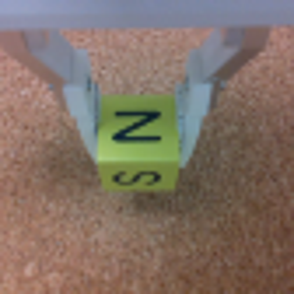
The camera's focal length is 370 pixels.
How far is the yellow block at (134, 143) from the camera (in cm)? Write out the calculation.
Actual span ≈ 3.4 cm
Edges: (99, 143), (176, 143)
Span in the image = 176 − 99 = 77 px
Depth = focal length × actual span / span in the image = 370 × 3.4 / 77 = 16.3 cm
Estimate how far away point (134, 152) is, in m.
0.160
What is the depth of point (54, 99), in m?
0.253
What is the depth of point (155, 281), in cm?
19.2
